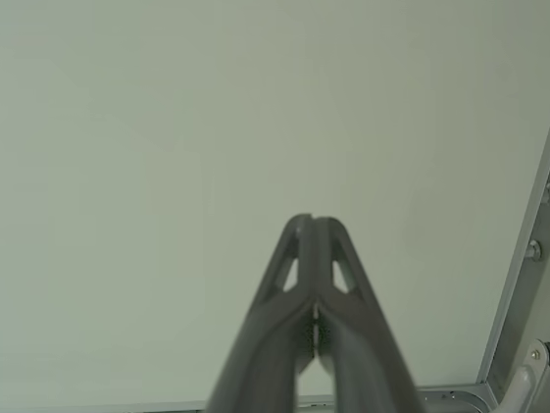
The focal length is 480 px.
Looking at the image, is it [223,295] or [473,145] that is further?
[223,295]

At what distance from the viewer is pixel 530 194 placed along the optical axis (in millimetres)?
713

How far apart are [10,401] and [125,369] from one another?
241 millimetres

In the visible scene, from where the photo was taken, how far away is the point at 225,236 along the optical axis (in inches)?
29.19

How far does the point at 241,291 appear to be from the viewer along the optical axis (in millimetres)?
795

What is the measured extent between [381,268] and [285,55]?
14.79 inches

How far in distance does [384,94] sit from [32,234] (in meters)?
0.549

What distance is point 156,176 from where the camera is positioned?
687 millimetres

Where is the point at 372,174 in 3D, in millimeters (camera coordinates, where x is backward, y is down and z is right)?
(-692, -46, 142)

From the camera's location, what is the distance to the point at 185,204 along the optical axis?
2.334 feet

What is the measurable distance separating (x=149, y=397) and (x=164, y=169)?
47.6 cm

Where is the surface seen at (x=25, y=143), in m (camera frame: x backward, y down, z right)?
(-0.658, -0.084, -0.336)

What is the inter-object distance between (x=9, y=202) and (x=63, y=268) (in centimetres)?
12.9

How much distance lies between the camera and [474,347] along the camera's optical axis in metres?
0.876

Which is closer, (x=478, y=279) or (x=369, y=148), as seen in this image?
(x=369, y=148)

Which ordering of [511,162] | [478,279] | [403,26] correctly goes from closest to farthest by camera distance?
[403,26], [511,162], [478,279]

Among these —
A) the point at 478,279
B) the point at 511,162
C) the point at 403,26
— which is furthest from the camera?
the point at 478,279

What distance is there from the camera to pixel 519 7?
57.6cm

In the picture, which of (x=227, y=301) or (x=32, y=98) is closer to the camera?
(x=32, y=98)

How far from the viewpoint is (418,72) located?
61.7 cm

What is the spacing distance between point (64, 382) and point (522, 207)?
843 mm

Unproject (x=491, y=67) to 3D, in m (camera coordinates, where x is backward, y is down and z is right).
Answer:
(-0.615, -0.184, 0.288)

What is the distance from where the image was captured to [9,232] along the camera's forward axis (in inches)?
28.61
